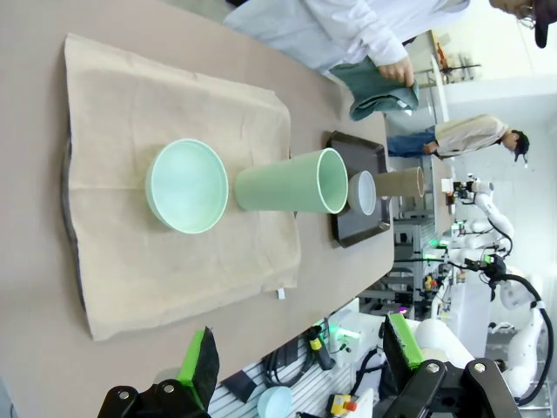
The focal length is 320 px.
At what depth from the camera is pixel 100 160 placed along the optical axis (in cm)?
31.8

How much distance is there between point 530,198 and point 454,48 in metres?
2.838

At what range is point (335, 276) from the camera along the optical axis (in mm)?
764

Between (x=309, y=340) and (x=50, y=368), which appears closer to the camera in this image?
(x=50, y=368)

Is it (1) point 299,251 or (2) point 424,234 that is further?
(2) point 424,234

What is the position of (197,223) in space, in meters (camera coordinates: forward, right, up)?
(0.394, -0.102, -0.012)

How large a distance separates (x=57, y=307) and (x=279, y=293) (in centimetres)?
39.7

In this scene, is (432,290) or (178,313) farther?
(432,290)

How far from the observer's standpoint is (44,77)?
262mm

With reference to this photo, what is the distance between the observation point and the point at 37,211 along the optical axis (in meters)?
0.266

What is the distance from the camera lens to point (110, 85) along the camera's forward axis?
317 mm

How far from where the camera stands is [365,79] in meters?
0.729

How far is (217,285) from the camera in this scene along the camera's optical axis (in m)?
0.438

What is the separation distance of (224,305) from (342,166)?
0.276 meters

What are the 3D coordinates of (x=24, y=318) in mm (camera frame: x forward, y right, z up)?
(243, -268, -110)

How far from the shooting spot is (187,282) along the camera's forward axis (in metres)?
0.403

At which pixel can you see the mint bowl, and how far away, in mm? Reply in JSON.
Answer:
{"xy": [185, 185], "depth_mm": 405}

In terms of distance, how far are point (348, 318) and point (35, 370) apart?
0.988m
